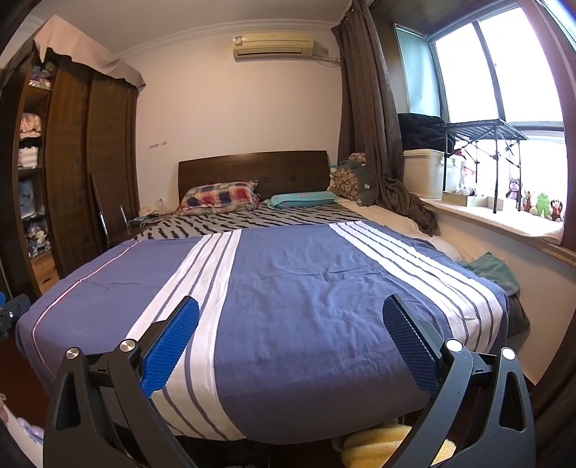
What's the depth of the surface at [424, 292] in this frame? Approx. 0.46 meters
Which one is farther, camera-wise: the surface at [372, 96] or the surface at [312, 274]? The surface at [372, 96]
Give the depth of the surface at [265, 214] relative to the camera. Approx. 1.58 meters
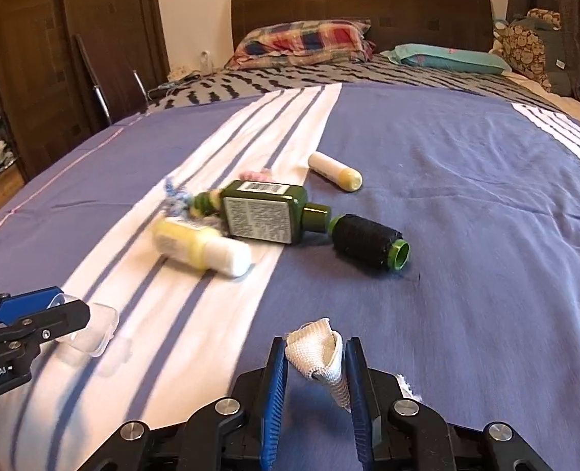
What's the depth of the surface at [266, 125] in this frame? Approx. 0.52 meters
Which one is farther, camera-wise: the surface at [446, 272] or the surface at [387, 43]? The surface at [387, 43]
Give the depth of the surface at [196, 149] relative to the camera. Approx. 0.48 meters
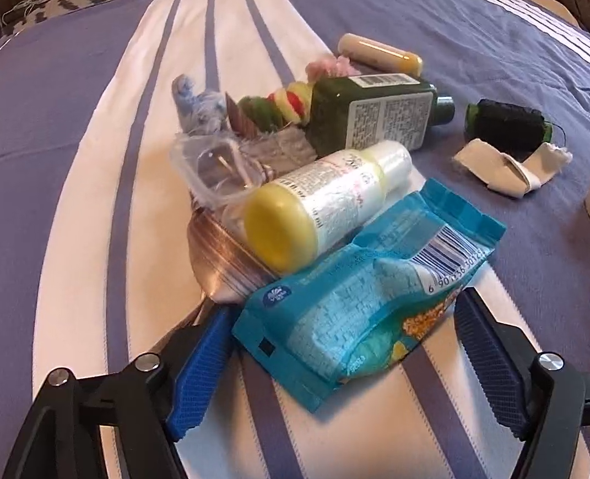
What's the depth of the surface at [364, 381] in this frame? Approx. 0.11 meters
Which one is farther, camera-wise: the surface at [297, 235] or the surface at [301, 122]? The surface at [301, 122]
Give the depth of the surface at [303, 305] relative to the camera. Approx. 0.10 meters
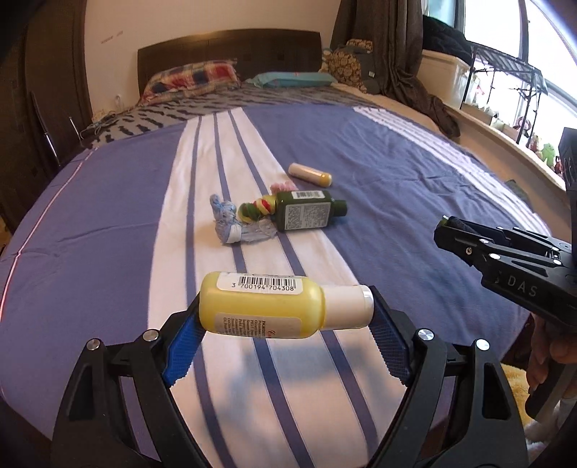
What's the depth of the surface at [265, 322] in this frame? Approx. 0.09 meters
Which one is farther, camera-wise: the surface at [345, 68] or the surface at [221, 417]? The surface at [345, 68]
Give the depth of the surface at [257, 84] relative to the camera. Approx. 1.21 meters
